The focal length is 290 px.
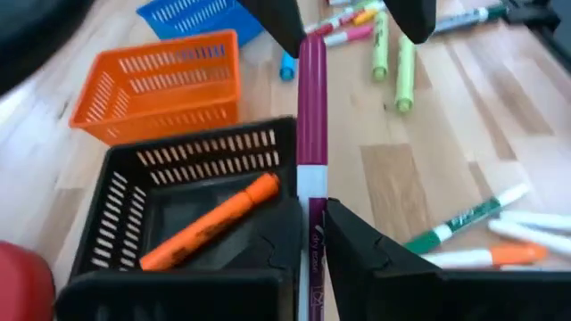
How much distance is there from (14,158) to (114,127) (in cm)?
15.1

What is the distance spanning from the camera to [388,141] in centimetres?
27.4

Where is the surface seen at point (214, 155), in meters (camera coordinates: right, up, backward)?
(-0.061, 0.007, -0.241)

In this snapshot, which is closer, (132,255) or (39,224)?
(132,255)

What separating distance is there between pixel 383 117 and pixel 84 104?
28.9 centimetres

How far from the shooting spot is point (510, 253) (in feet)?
0.644

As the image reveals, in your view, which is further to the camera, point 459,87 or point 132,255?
point 459,87

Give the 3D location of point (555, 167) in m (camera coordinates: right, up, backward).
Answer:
(0.226, -0.003, -0.241)

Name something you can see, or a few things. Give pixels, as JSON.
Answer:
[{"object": "white band", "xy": [312, 181]}]

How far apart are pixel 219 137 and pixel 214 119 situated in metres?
0.042

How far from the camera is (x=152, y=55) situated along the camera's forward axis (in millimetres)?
317

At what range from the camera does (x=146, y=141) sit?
0.229 m

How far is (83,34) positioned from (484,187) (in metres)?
0.580

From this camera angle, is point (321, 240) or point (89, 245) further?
point (89, 245)

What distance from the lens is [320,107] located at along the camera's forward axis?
9.9 centimetres

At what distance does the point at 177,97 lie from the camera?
0.338 meters

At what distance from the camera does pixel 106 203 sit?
0.209m

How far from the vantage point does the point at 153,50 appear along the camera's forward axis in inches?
12.33
